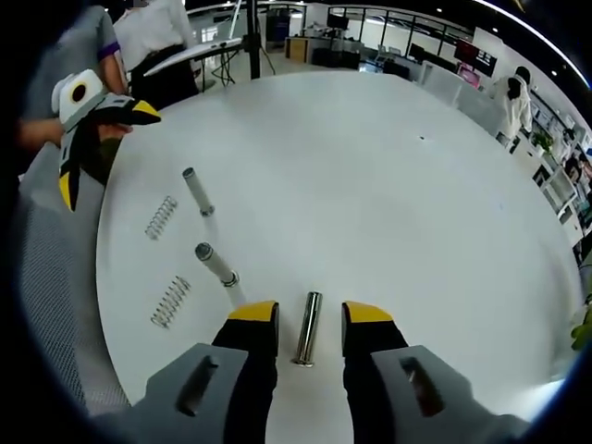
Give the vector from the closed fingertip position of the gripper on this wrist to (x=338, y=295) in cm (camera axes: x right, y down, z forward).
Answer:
(2.4, -0.1, 2.1)

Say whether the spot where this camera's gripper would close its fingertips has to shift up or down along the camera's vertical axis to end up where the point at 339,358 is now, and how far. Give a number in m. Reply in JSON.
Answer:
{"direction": "down", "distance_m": 0.041}

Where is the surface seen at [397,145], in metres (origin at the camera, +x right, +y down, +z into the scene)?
(0.158, -0.125, 0.288)

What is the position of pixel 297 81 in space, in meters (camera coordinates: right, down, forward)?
(-0.018, -0.410, 0.481)

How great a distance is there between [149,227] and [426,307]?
298 mm

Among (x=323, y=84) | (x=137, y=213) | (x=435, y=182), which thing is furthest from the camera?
(x=323, y=84)

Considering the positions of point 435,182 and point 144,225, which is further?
point 435,182

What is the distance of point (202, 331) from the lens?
0.121m

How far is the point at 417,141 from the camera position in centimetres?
31.0

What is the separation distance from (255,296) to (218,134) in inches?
10.44

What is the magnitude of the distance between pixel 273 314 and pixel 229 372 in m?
0.044

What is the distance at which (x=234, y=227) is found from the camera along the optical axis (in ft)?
0.591

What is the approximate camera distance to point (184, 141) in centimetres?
27.2

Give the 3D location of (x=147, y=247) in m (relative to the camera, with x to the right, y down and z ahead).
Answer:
(-0.166, 0.030, 0.159)

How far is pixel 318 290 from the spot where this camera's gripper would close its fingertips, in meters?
0.025

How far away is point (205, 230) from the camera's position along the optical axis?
176mm

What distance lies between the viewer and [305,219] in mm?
189

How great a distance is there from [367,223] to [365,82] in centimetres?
62.3

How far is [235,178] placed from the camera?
0.720 feet

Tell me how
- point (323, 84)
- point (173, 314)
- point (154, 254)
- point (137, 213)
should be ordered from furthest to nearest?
point (323, 84) > point (137, 213) > point (154, 254) > point (173, 314)

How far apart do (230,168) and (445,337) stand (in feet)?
0.989

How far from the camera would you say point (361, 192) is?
21.5 cm

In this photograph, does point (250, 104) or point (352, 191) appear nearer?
point (352, 191)

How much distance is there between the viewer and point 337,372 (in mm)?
110

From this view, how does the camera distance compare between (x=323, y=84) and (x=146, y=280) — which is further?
(x=323, y=84)

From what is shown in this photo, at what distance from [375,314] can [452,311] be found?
0.126 m

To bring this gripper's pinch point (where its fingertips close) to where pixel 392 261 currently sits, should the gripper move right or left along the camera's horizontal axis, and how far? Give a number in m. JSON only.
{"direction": "right", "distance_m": 0.079}
